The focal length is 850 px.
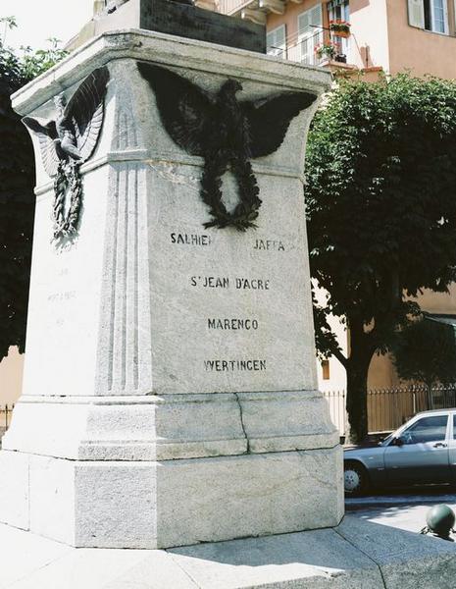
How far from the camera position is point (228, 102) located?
5.84 m

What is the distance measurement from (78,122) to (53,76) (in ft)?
1.52

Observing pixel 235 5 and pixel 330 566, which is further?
pixel 235 5

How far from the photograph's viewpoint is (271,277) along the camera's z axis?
234 inches

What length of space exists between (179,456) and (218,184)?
6.10 feet

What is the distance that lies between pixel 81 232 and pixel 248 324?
1.30 metres

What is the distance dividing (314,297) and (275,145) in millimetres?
15020

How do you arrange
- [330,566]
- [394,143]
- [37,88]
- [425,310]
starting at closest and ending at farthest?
[330,566], [37,88], [394,143], [425,310]

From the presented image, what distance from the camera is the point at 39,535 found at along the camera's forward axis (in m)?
5.45

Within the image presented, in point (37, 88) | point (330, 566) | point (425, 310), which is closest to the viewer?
point (330, 566)

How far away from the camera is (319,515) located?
5.63 metres

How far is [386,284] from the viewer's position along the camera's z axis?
65.8 feet

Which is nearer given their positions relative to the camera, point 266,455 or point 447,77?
point 266,455

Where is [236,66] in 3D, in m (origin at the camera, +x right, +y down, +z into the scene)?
(0.06, -1.57, 5.86)

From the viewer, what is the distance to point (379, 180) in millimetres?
18656

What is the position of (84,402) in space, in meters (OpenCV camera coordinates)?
(-0.90, 0.68, 5.36)

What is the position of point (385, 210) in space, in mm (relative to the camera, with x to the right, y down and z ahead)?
(3508, -1863, 18906)

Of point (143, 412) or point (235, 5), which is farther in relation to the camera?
point (235, 5)

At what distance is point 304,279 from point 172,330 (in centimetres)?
119

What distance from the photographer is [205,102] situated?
582cm

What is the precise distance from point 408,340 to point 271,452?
754 inches

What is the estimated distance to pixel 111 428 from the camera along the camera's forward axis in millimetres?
5188

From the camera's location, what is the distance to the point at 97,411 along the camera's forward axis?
523 cm
